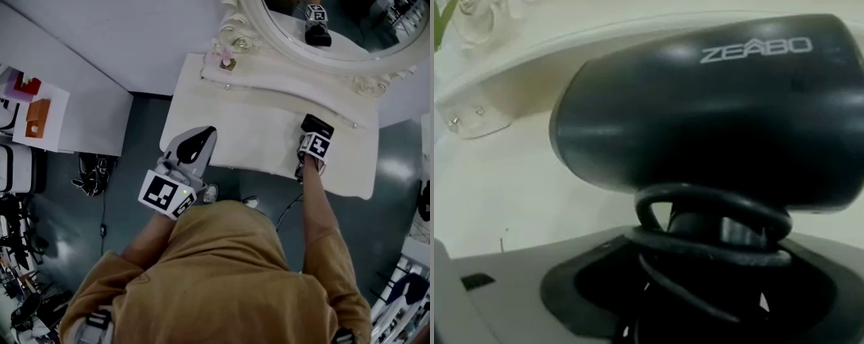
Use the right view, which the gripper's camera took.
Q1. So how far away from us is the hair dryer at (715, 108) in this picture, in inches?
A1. 2.0 inches.

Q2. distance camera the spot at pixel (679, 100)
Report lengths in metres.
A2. 0.058 metres.

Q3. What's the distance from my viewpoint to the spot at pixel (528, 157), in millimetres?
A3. 194 millimetres.

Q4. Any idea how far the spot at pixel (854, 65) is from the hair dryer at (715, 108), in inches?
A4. 1.7 inches.

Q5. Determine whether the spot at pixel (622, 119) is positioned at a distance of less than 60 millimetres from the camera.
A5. No.

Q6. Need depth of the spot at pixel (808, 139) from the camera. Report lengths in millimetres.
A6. 40 millimetres.

